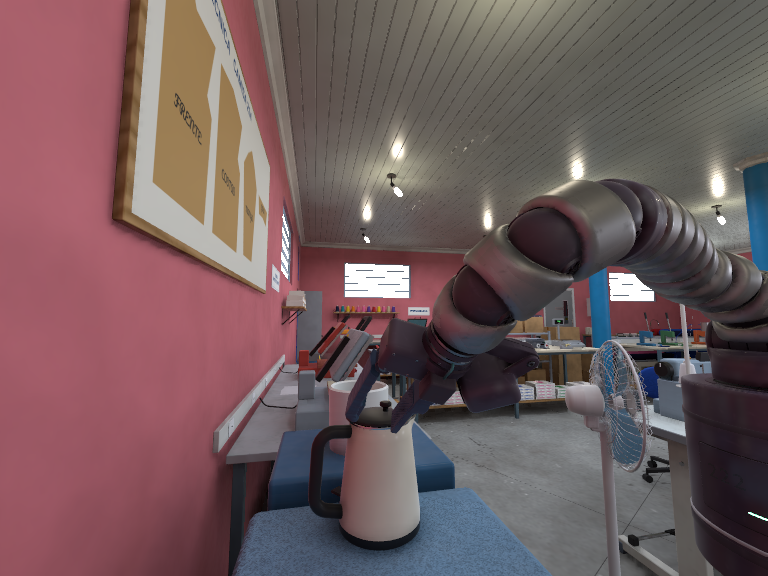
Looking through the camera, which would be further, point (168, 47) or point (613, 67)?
point (613, 67)

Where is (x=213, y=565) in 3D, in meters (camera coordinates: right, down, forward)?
(-0.585, 0.952, 1.096)

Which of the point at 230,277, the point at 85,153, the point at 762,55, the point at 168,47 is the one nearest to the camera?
the point at 85,153

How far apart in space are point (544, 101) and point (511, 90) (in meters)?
0.32

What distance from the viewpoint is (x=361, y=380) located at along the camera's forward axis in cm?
42.5

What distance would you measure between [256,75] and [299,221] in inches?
142.50

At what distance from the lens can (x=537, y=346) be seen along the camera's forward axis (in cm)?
453.0

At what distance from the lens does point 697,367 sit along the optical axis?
1.69 meters

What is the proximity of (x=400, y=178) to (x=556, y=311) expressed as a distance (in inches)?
242.05

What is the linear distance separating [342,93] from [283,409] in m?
2.16

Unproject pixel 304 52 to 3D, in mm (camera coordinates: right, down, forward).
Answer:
(-487, -1444, 1958)

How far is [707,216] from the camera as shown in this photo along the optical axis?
200.19 inches

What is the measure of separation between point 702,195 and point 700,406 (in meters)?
5.29

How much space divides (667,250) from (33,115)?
2.498ft

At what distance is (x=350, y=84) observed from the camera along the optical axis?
2.23m

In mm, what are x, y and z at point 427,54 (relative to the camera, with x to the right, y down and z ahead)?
(269, -1443, 1973)

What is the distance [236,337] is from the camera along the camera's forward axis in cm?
135.3

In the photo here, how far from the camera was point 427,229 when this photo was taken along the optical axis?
581.4 cm

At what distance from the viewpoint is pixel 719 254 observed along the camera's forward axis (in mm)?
541

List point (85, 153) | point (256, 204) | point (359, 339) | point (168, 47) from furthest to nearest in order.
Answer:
1. point (256, 204)
2. point (359, 339)
3. point (168, 47)
4. point (85, 153)

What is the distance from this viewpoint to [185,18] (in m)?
0.73

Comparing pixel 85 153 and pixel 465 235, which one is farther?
pixel 465 235
